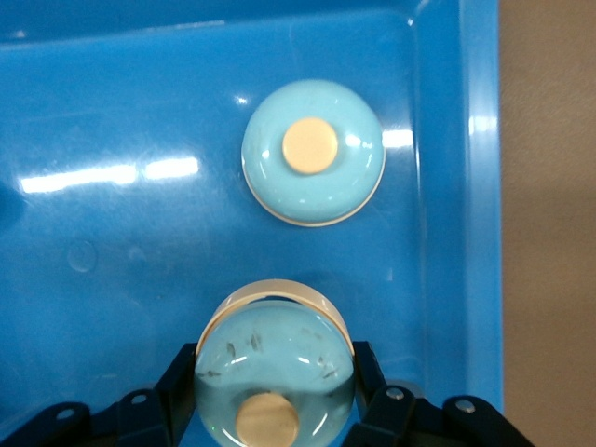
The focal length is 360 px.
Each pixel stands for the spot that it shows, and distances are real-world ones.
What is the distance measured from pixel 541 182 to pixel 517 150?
0.02m

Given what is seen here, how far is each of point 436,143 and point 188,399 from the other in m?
0.14

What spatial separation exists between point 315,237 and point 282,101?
6.6cm

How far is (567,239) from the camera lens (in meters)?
0.17

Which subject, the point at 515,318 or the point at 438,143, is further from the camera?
the point at 515,318

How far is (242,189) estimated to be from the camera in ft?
0.57

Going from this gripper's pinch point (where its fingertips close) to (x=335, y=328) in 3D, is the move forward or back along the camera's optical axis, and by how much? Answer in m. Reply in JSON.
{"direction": "back", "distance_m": 0.034}

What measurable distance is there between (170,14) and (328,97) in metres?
0.09

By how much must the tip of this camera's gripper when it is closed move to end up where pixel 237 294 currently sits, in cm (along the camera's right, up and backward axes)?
(-1.3, 3.3, 2.4)

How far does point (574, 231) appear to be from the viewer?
16.7 cm

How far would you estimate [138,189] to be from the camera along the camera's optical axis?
179mm

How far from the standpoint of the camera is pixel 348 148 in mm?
133

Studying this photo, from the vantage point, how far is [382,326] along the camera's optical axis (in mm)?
174

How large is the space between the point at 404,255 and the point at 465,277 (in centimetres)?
3.3

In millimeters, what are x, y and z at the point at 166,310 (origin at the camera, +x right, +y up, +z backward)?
(-68, -44, -183)

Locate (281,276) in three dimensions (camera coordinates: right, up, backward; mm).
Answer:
(-9, -25, -177)

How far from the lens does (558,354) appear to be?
17.2cm

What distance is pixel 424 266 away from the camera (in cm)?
16.9

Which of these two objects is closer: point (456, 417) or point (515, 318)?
point (456, 417)

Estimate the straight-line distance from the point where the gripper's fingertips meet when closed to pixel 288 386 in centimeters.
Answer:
5.2

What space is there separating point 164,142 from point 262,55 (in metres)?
0.06

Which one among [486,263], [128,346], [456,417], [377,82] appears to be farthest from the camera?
[128,346]

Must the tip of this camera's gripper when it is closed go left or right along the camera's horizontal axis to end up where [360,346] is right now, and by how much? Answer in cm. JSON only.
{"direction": "right", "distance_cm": 3.5}

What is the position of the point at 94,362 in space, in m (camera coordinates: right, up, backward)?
(-0.109, -0.073, -0.189)

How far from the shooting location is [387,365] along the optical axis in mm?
176

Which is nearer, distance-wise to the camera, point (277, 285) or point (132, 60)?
point (277, 285)

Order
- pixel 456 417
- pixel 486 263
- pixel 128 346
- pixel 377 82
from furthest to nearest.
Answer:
pixel 128 346
pixel 377 82
pixel 486 263
pixel 456 417
